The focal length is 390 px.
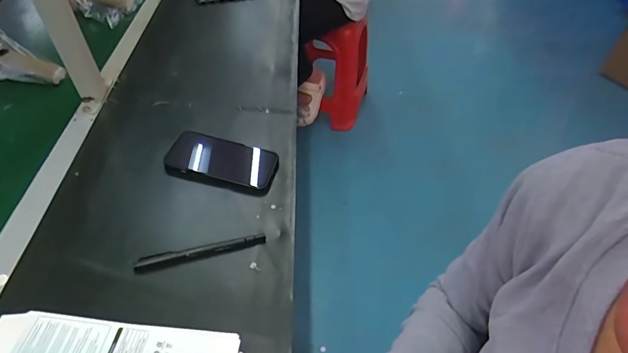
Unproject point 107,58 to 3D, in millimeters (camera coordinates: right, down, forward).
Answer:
(-436, -249, 832)

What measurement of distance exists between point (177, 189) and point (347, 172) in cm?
147.3

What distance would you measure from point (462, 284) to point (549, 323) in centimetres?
13.9

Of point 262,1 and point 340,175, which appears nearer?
point 262,1

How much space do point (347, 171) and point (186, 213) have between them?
1488 millimetres

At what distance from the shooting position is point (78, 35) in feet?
1.837

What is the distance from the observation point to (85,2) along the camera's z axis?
0.820 meters

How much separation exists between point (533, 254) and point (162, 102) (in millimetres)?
570

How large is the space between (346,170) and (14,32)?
1.474 meters

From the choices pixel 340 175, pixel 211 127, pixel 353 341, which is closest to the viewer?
pixel 211 127

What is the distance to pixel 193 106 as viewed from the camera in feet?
2.087

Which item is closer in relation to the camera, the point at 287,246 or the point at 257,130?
the point at 287,246

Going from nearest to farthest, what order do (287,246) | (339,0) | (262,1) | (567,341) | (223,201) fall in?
(567,341) < (287,246) < (223,201) < (262,1) < (339,0)

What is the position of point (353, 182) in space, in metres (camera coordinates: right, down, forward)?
(0.206, 0.034, 2.058)

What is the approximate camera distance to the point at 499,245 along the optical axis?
303 millimetres

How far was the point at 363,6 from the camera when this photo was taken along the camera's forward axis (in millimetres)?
1396

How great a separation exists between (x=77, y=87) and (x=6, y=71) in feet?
0.443

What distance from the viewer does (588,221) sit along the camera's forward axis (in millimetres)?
228

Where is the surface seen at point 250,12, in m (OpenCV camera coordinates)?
(-0.146, -0.375, 0.905)

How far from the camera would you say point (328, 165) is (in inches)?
74.62

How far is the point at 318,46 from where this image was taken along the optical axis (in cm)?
176.9

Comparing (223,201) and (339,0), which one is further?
(339,0)

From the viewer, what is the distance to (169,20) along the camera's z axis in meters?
0.859
